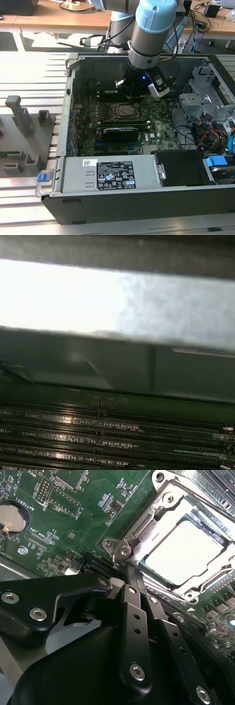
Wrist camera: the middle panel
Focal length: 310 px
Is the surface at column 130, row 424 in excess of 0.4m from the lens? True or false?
False.
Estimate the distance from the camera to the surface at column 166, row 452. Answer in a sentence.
I'd estimate 0.167m.
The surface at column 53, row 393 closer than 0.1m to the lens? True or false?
False.
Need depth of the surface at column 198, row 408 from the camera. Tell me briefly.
Roughly 0.170m.
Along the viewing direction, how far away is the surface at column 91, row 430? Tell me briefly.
Estimated at 0.175m.
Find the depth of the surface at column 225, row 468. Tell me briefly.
Roughly 0.158m.
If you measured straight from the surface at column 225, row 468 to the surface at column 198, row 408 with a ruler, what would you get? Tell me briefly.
Around 0.036m.
